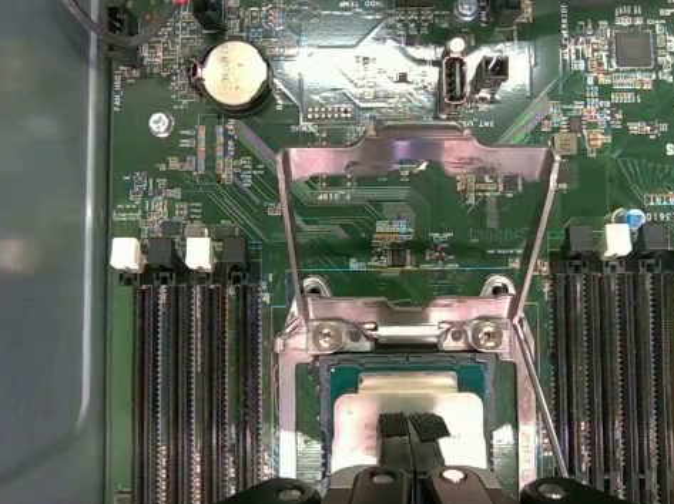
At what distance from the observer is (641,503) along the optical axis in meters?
0.161

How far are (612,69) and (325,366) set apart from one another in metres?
0.126

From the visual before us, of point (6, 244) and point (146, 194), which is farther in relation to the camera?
point (146, 194)

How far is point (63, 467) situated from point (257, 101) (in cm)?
11.5

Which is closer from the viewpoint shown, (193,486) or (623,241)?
(623,241)

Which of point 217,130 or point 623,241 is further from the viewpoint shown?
point 217,130

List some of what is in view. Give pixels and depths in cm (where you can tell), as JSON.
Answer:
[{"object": "thin locking lever", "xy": [545, 410], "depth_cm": 16.5}, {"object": "cpu cover", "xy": [412, 153]}, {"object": "grey case wall", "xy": [6, 232], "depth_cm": 13.4}]

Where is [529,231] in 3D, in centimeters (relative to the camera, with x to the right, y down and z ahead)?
(5.6, -0.6, 16.2)

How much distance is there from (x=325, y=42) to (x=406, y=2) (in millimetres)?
28

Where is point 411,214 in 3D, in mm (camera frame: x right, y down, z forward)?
(22, -11, 170)

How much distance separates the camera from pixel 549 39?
0.168m

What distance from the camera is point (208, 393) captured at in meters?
0.172

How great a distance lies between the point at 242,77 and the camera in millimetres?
168

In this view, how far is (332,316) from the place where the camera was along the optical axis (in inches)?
6.61

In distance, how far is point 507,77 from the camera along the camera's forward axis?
16.1cm

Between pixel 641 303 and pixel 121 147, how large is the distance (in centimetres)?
16.3

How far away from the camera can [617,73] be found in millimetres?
166

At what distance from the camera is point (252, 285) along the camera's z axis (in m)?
0.172
